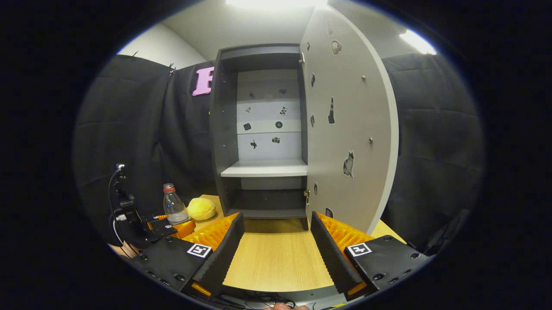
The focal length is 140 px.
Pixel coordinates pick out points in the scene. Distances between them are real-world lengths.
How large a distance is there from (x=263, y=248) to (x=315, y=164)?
1.404 ft

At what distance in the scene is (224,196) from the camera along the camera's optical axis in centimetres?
51.8

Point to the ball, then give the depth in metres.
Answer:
(201, 208), 0.589 metres

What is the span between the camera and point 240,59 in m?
0.453

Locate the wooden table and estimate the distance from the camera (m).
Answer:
(276,262), 0.358 m

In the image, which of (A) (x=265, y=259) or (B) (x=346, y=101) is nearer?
(B) (x=346, y=101)

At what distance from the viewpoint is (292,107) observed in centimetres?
70.6

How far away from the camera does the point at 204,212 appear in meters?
0.588

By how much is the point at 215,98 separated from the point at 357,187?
0.524 meters

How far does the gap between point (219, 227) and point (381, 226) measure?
71.1cm

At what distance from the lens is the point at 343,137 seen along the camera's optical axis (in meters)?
0.216

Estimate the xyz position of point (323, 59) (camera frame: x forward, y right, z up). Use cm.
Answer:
(22.6, 10.8, 25.8)

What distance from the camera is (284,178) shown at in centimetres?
74.4

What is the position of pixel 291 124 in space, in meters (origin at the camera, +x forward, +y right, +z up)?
(0.722, 0.078, 0.209)

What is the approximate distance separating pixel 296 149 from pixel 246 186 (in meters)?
0.365

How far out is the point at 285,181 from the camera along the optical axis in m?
0.750

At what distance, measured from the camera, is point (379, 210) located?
0.122 metres

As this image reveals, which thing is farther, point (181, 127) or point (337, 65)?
point (181, 127)

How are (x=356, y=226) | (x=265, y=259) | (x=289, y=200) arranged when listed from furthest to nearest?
(x=289, y=200) → (x=265, y=259) → (x=356, y=226)
